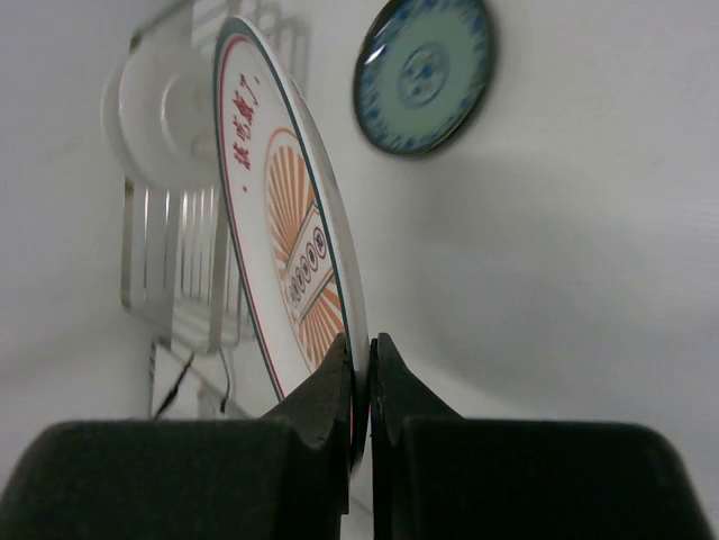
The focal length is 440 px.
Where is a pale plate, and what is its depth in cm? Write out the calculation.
Pixel: (165, 83)
Opposite edges: (160, 40), (172, 189)
Apparent size = sqrt((172 - 160)**2 + (189 - 40)**2) = 149 px
True size ~ 16.0 cm
Distance from the camera = focal length * true size / apparent size = 440 * 16.0 / 149 = 47.2 cm
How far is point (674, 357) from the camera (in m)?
0.259
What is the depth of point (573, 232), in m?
0.301
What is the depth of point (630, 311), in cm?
27.6
